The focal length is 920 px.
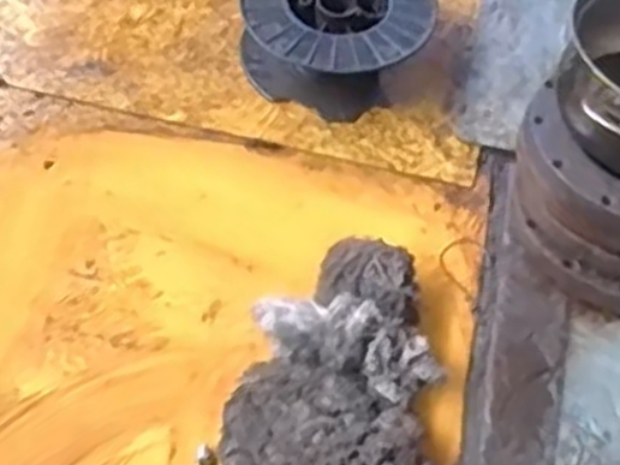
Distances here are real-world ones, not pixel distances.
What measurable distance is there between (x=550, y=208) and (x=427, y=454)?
0.912 ft

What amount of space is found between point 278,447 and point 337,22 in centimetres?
53.1

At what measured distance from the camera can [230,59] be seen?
1.215 m

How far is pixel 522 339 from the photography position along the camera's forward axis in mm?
976

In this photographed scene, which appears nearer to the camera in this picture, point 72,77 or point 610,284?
point 610,284

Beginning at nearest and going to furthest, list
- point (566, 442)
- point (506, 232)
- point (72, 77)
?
point (566, 442)
point (506, 232)
point (72, 77)

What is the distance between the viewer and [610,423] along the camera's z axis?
0.931 meters

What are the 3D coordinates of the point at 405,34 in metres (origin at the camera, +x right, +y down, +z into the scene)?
(0.116, -0.242, 1.106)

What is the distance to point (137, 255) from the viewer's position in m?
1.063

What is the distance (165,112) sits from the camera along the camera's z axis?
1.173m

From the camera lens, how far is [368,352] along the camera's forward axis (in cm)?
93.8

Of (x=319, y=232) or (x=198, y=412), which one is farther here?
(x=319, y=232)

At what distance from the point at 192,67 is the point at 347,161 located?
0.848 feet

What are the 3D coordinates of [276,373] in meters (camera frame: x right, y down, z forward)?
(-0.035, 0.141, 0.963)

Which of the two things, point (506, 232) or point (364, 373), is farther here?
point (506, 232)

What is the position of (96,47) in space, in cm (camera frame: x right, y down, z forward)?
(-29.4, -25.4, 123.0)

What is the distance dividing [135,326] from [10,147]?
31.6cm

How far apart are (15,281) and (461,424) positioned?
0.515 m

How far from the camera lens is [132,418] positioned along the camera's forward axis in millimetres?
974

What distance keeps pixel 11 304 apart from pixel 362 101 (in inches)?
19.44

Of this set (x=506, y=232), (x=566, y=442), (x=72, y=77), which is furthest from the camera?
(x=72, y=77)

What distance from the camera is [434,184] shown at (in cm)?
111.4

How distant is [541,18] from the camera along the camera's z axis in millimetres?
1249
